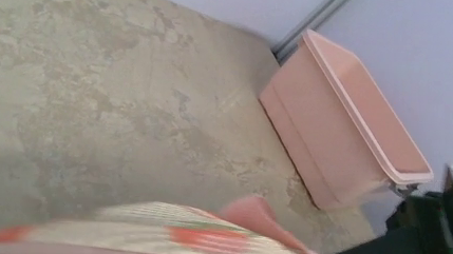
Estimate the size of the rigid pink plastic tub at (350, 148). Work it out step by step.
Actual size ~ 25.7 cm
Edges: (290, 58), (377, 192)
Apparent size = sqrt((377 - 290)**2 + (192 - 58)**2) = 160 px
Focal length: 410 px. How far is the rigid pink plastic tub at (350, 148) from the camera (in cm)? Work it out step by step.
Depth = focal length * actual size / apparent size = 410 * 25.7 / 160 = 65.9 cm
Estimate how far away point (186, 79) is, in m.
0.621
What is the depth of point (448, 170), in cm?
18.7
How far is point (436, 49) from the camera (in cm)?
78.2
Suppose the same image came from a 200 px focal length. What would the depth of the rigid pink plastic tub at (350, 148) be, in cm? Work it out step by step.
Depth = focal length * actual size / apparent size = 200 * 25.7 / 160 = 32.1 cm
